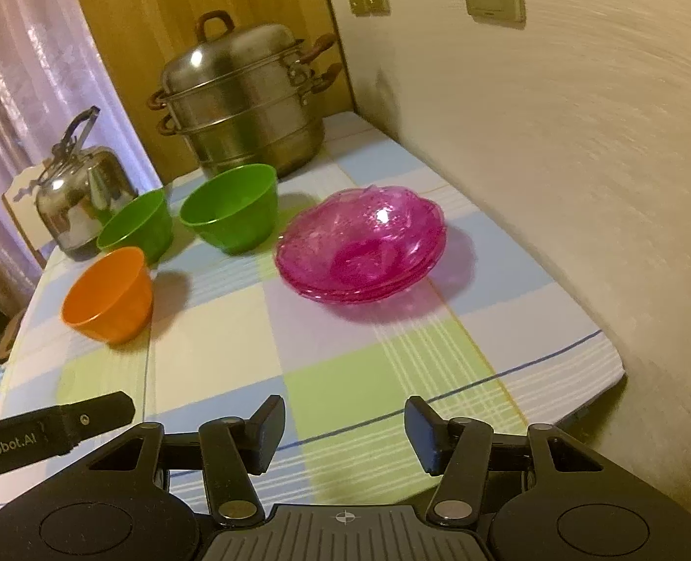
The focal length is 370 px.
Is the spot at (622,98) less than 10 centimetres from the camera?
no
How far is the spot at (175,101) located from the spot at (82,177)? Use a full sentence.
The 3D distance between the spot at (175,101) and the spot at (82,177) comes to 24.3 centimetres.
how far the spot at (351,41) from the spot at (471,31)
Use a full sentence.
Measured in 3D, the distance from the spot at (351,41) to the spot at (471,31) is 43.7 centimetres.
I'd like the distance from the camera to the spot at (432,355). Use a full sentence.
The camera sees the spot at (432,355) at a depth of 31.3 centimetres.
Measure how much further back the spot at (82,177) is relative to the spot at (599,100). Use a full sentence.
The spot at (82,177) sits deeper in the scene than the spot at (599,100), by 35.9 centimetres.
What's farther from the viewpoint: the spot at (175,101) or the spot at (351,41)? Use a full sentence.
When the spot at (175,101) and the spot at (351,41) are compared by camera distance, the farther is the spot at (351,41).
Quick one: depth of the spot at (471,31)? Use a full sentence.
The spot at (471,31) has a depth from the camera of 30.7 centimetres.
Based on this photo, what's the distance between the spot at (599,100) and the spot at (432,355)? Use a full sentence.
The estimated distance from the spot at (432,355) to the spot at (599,100) is 25.8 centimetres.
